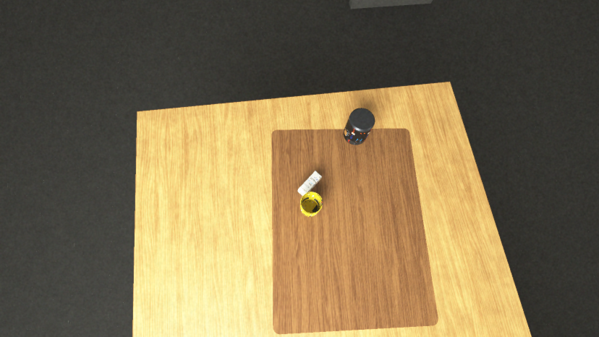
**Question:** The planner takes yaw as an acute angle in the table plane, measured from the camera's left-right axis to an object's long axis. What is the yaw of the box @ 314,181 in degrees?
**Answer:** 48 degrees

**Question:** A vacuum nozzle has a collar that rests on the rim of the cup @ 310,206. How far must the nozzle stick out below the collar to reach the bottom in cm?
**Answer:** 7.0 centimetres

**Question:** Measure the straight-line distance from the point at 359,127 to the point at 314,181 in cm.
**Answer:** 19.7 centimetres

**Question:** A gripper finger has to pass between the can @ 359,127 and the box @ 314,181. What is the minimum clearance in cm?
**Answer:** 14.5 centimetres

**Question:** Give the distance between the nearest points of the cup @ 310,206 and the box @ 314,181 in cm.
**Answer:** 0.7 centimetres

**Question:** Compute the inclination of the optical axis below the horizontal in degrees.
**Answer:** 72 degrees

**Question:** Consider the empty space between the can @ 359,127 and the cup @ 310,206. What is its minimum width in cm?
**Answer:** 20.8 centimetres

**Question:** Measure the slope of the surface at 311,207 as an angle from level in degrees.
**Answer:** 0 degrees

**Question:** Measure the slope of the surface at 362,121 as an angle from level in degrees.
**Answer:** 0 degrees

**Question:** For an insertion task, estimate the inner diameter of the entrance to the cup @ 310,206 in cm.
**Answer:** 5.7 centimetres

